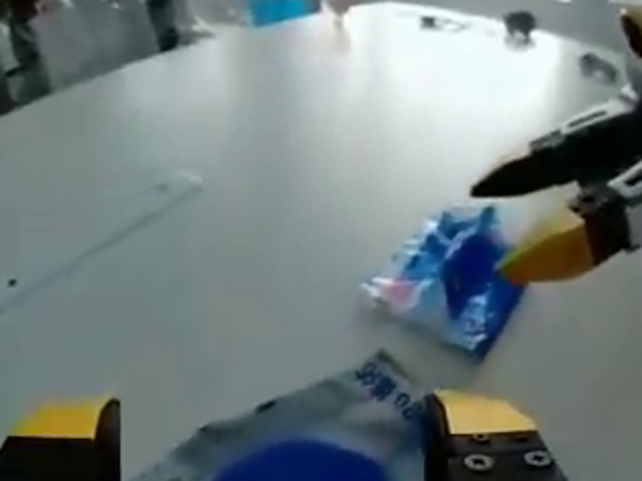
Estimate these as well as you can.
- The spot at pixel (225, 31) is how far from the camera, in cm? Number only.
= 152.3
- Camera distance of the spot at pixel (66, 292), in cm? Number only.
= 32.5
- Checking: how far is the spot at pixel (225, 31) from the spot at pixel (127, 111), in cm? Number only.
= 105.4
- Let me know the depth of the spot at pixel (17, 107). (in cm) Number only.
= 218.5
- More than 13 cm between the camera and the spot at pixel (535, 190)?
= Yes
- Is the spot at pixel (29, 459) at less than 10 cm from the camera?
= Yes
